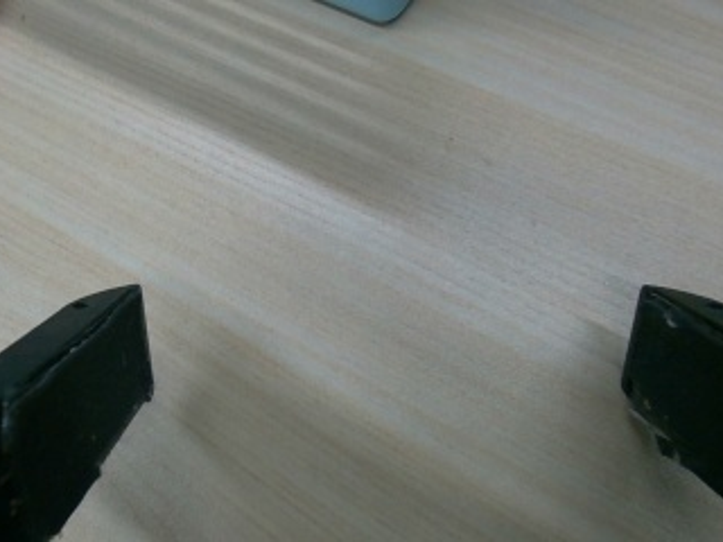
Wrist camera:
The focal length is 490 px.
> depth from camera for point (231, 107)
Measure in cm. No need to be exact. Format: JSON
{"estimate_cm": 13}
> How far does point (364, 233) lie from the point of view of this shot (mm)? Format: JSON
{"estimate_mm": 113}
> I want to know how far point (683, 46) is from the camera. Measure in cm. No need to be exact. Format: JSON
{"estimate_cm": 12}
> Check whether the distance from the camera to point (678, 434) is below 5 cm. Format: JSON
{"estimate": false}
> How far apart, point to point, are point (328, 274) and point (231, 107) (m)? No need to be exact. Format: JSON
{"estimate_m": 0.05}
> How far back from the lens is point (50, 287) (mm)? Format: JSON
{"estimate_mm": 113}
